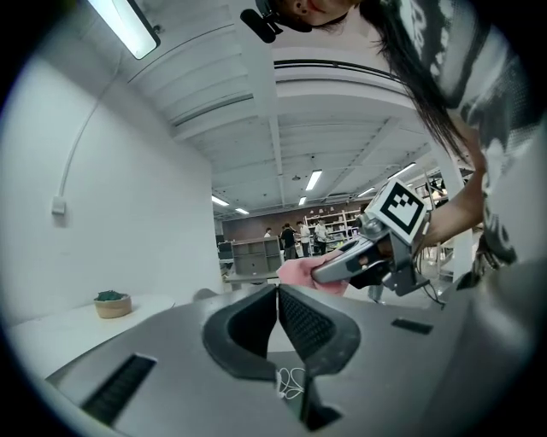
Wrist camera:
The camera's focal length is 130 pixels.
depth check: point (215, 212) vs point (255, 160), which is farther Point (215, 212).
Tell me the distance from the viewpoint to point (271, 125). 1.49 m.
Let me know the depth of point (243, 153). 2.31 m.
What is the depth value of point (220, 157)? 2.30 m.
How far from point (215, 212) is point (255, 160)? 2.69 m.
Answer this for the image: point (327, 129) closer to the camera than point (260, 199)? Yes.
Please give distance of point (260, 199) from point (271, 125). 3.12 m.
